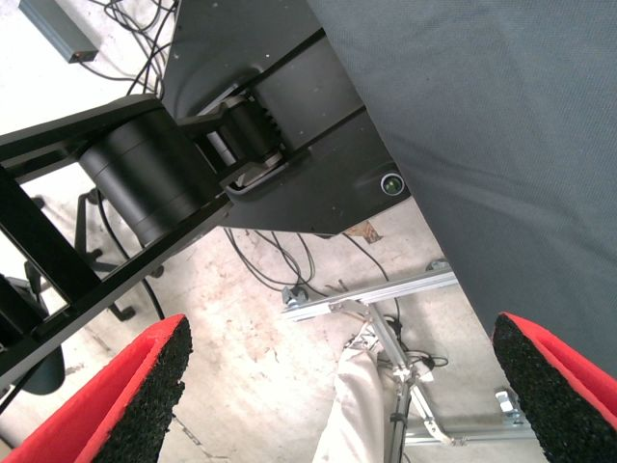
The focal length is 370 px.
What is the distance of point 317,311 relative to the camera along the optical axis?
137.3cm

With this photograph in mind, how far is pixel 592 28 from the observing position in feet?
0.488

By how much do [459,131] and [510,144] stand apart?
0.025 meters

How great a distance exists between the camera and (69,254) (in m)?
0.322

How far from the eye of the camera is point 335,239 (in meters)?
1.329

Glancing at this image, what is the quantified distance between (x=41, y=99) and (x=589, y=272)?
5.754ft

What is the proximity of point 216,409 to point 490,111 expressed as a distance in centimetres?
234.4

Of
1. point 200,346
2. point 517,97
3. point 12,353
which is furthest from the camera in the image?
point 200,346

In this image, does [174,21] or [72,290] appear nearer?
[72,290]

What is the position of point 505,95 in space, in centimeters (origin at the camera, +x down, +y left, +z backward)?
(-6.5, -8.9, -16.9)

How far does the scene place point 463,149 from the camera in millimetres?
186

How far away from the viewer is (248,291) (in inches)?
63.13

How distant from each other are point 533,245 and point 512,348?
13.0cm

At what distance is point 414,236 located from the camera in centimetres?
121.5

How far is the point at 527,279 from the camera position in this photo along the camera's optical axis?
207mm

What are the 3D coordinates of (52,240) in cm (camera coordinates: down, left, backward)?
(0.2, 22.1, -31.4)

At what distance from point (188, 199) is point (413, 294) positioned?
105.2 cm

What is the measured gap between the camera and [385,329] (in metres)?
1.330

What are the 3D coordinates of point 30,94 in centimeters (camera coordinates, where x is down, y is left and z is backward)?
(-54.6, 106.3, -138.8)

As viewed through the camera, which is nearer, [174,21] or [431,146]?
[431,146]

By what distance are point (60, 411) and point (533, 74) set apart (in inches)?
7.89

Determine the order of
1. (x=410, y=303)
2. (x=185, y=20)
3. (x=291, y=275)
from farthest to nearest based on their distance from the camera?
(x=291, y=275) > (x=410, y=303) > (x=185, y=20)
